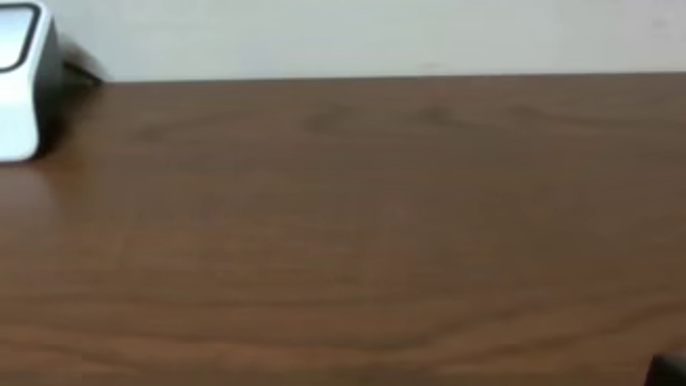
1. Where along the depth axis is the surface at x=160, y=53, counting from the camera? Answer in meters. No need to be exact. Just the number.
0.59
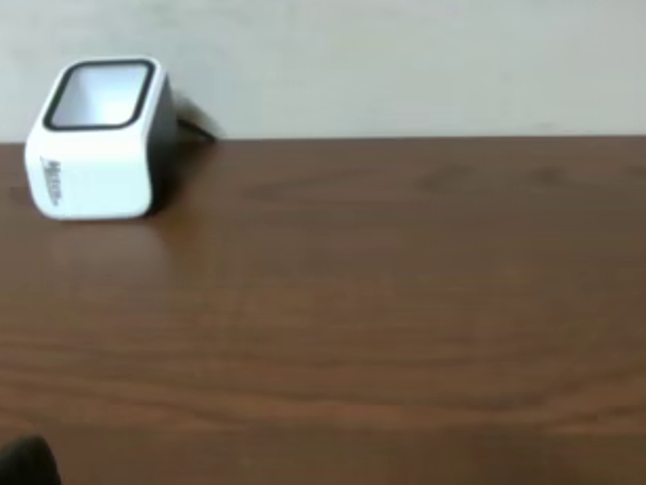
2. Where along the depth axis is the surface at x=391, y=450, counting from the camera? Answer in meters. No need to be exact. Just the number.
0.30
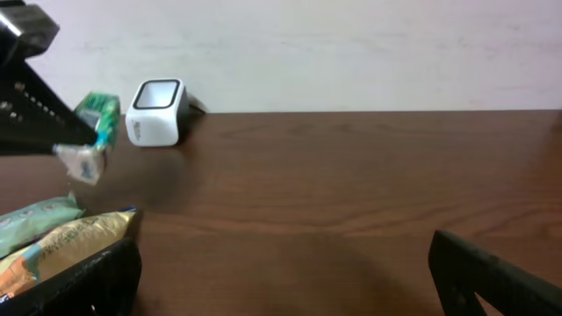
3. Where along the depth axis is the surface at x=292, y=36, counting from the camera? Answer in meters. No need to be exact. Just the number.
0.53
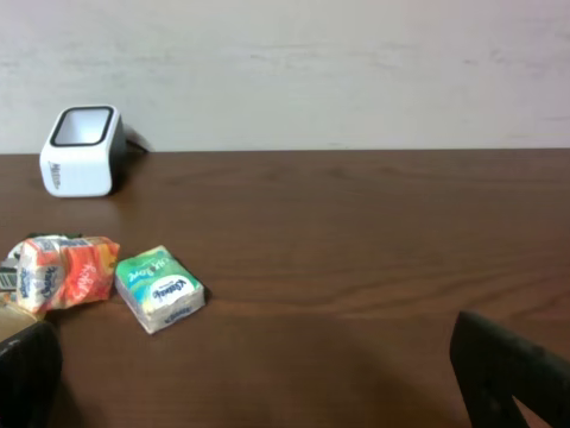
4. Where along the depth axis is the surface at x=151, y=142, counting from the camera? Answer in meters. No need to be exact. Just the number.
0.60
